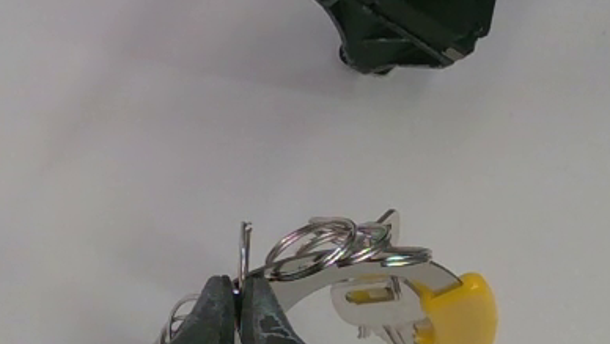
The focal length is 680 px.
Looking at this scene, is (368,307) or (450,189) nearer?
(368,307)

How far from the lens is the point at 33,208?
0.408m

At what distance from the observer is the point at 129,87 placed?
1.445ft

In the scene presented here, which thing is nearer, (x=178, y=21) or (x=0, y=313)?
(x=0, y=313)

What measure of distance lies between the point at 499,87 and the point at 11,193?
0.298 metres

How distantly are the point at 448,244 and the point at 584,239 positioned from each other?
5.8 cm

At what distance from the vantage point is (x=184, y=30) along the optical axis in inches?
17.85

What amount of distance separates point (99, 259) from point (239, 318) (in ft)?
0.912

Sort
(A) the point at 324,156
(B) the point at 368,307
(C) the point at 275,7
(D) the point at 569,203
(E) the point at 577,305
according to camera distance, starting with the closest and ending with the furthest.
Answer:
(B) the point at 368,307, (E) the point at 577,305, (D) the point at 569,203, (A) the point at 324,156, (C) the point at 275,7

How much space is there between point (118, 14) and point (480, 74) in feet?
0.845

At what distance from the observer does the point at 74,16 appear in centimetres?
49.4

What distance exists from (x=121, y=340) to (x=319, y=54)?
0.656 ft

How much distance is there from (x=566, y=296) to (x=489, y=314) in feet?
0.438

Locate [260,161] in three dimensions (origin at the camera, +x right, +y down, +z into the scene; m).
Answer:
(-0.026, -0.006, 0.381)

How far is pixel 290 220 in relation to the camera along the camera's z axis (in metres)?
0.356

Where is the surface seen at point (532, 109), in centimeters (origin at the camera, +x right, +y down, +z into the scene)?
(11.3, -3.1, 35.4)

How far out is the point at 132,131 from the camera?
1.377ft

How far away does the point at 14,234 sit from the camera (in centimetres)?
40.0

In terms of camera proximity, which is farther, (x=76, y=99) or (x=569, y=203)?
(x=76, y=99)

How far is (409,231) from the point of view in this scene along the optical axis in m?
0.335

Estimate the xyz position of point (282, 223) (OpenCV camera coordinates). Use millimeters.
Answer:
(-13, 28, 356)

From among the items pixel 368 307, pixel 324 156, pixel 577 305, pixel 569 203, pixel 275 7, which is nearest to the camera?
pixel 368 307

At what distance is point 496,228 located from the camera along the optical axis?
32.4cm
